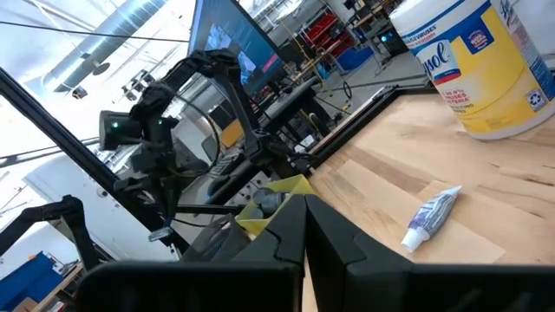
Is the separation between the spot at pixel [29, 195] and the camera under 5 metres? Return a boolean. true
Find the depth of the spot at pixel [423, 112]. roughly 0.58 metres
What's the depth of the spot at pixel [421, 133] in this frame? roughly 0.52 metres
